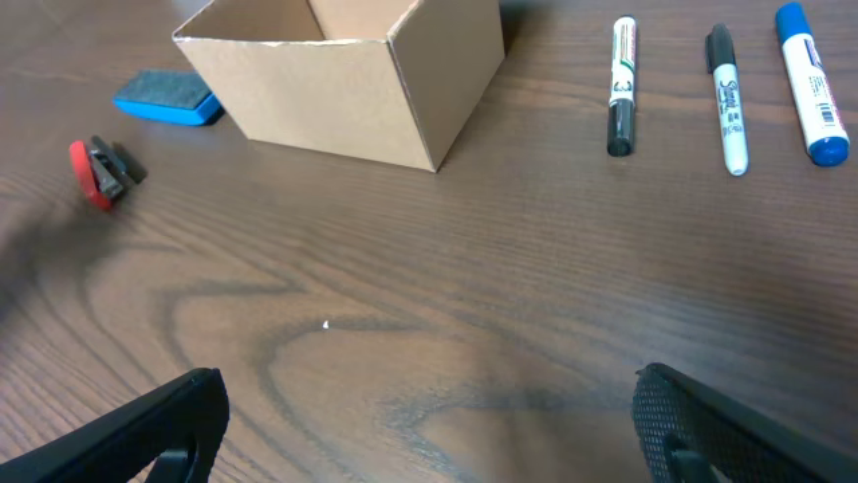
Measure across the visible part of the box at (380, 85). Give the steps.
Actual span ~ 21.0 cm
Edge pixels: (209, 85), (485, 85)
Apparent span = 485 - 209 = 276 px
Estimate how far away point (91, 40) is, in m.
0.668
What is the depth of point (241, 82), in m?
0.306
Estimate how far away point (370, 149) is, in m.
0.302
